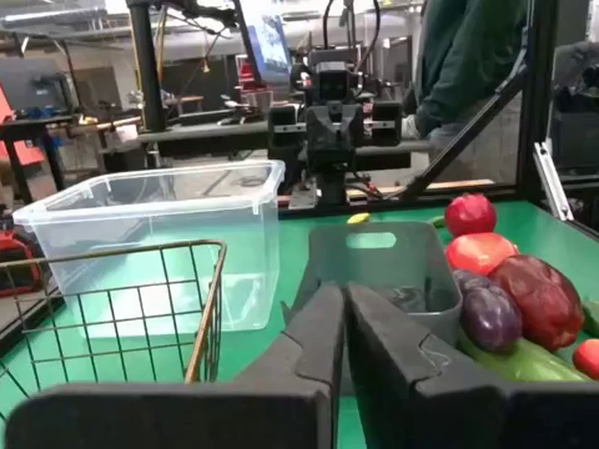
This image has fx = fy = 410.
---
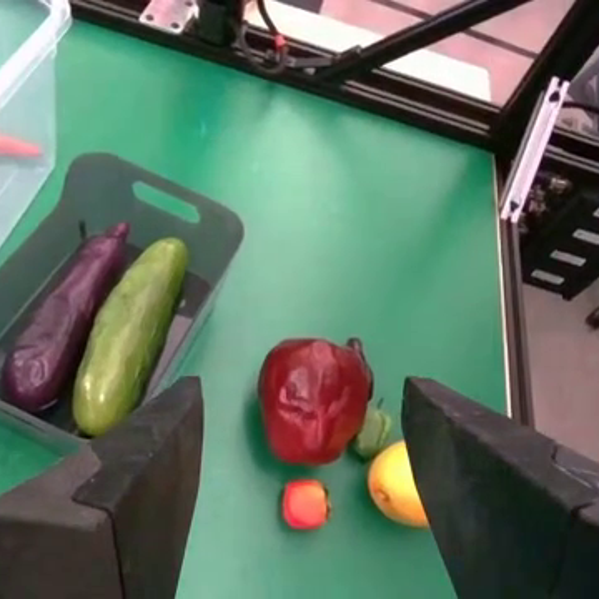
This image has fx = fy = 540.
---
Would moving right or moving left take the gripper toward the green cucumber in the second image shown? Left
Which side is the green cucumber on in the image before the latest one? Right
